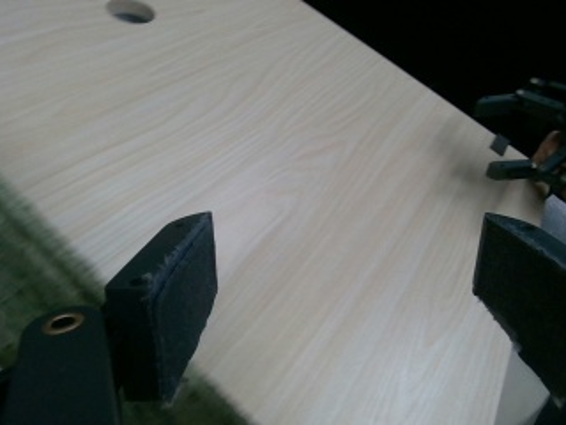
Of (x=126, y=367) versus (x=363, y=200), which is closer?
(x=126, y=367)

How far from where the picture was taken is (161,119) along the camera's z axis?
14.13 inches

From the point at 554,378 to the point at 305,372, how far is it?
20.8 cm

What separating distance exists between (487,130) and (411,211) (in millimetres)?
250

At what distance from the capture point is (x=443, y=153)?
0.46 meters

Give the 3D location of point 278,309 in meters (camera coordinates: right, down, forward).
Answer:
(-0.003, 0.070, 0.281)

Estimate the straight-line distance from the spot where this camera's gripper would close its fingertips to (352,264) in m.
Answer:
0.22

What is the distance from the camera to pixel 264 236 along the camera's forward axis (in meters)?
0.31

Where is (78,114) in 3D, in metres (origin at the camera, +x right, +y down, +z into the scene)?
(-0.172, -0.083, 0.335)

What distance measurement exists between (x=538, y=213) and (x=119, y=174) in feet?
1.53

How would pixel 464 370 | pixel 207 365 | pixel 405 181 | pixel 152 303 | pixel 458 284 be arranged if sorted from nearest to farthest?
pixel 152 303 → pixel 207 365 → pixel 464 370 → pixel 458 284 → pixel 405 181

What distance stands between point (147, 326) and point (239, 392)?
195 mm

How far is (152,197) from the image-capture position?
307 millimetres

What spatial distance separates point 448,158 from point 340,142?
0.488ft

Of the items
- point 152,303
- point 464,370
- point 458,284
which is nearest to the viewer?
point 152,303

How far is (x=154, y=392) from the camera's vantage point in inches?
2.80

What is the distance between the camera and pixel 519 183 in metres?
0.48

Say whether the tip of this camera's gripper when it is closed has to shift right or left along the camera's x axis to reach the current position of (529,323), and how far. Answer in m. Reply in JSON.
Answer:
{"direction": "right", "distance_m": 0.032}

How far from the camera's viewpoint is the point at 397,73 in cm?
54.9

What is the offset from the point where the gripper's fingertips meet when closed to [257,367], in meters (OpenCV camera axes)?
(-0.036, 0.095, 0.141)

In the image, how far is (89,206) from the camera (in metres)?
0.29

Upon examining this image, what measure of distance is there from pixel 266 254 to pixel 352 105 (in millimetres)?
250

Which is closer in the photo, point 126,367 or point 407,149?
point 126,367

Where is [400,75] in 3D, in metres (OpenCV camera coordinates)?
(0.174, -0.202, 0.551)

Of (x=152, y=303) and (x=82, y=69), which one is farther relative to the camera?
(x=82, y=69)

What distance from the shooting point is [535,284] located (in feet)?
0.24

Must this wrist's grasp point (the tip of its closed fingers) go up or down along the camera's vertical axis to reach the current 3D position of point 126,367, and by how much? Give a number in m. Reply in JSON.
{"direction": "down", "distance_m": 0.021}
